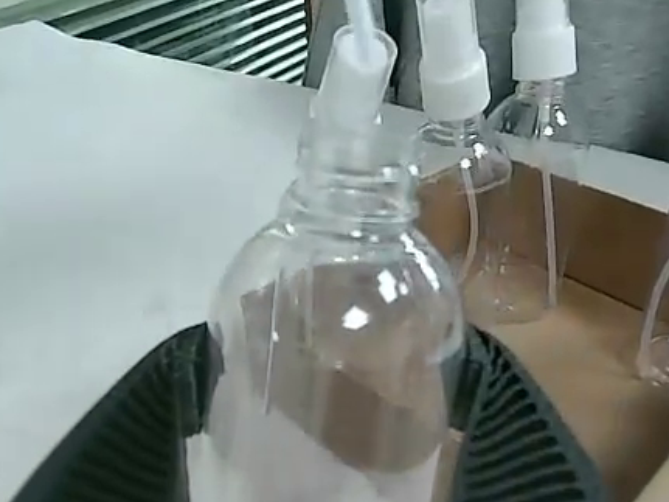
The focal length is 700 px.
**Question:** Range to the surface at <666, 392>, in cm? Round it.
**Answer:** 29 cm

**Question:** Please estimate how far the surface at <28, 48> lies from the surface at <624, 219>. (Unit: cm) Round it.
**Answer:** 59 cm

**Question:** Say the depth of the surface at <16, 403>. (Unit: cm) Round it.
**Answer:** 29 cm

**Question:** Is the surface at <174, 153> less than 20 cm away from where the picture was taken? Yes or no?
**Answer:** No

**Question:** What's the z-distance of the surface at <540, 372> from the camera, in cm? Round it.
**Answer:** 30 cm

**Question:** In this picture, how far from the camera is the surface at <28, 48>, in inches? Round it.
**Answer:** 27 in

